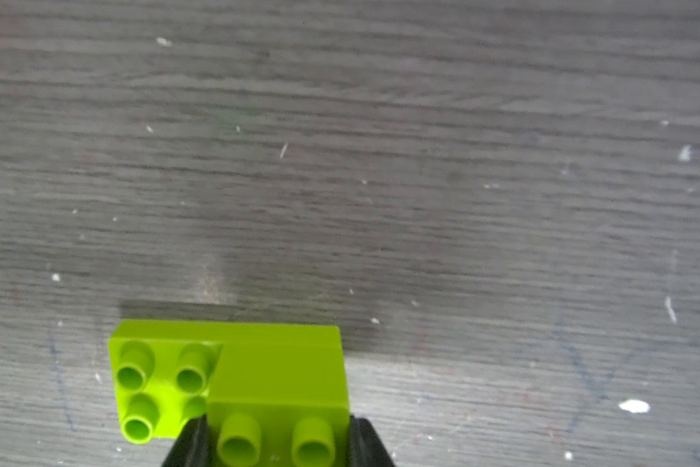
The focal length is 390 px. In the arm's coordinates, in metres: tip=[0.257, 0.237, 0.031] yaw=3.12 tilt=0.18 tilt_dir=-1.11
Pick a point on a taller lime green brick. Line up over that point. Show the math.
Taller lime green brick: at (280, 389)
Going straight down, the gripper lands at: (294, 436)
Gap right in the picture ≈ -0.003 m
Gap up in the picture ≈ 0.016 m
Picture right, in the arm's axes = (cos(yaw), sin(yaw)) = (cos(3.12), sin(3.12)) = (-1.000, 0.022)
Picture up, in the arm's axes = (-sin(yaw), cos(yaw)) = (-0.022, -1.000)
Move = gap right × picture right + gap up × picture up = -0.003 × (-1.000, 0.022) + 0.016 × (-0.022, -1.000) = (0.003, -0.016) m
Target = tip + move = (0.257, 0.237) + (0.003, -0.016) = (0.260, 0.221) m
Distance to move = √(0.003² + (-0.016)²) = 0.016 m
Already lined up (within 0.02 m)? 0.016 < 0.02, so yes
